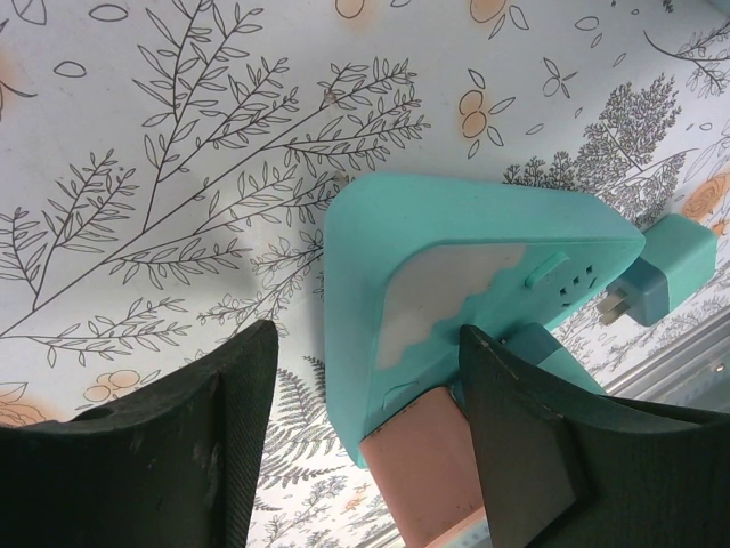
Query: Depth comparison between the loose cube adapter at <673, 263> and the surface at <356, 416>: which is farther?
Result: The loose cube adapter at <673, 263>
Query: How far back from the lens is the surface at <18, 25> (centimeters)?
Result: About 9.4 centimeters
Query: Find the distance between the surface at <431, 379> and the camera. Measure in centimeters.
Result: About 15.8 centimeters
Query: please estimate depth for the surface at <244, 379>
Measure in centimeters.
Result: About 11.1 centimeters
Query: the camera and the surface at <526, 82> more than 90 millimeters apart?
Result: Yes
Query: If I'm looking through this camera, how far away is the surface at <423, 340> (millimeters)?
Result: About 136 millimeters
